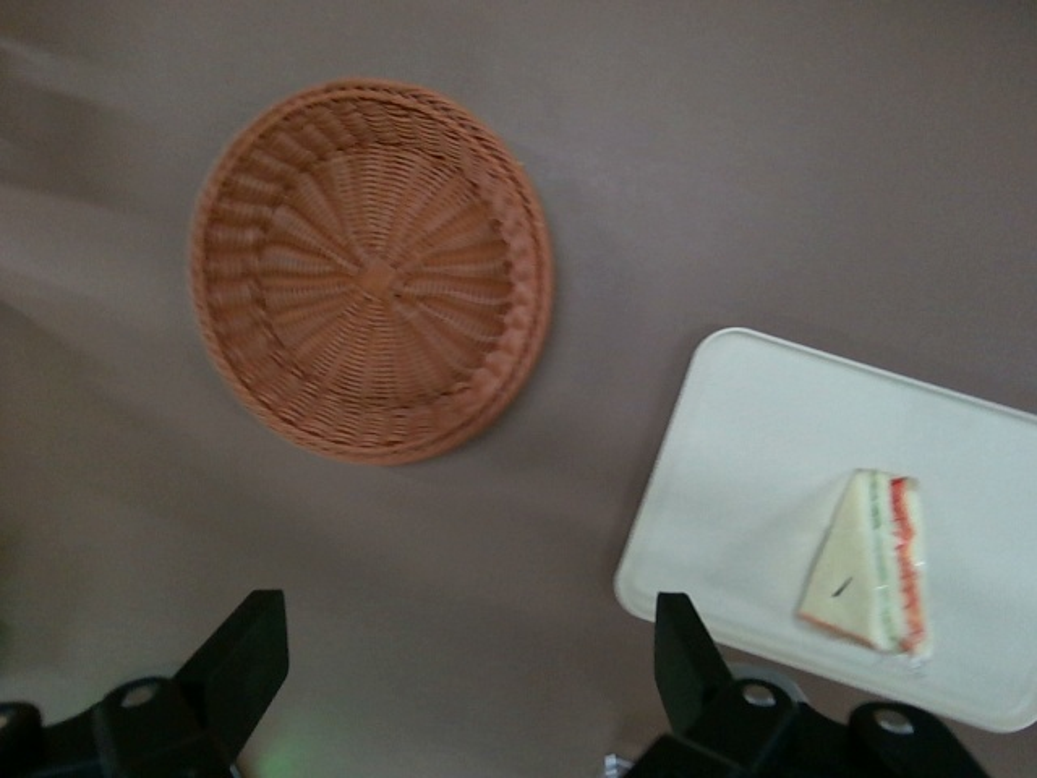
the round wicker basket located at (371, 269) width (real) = 28.9 centimeters.
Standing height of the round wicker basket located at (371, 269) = 6.0 centimeters.
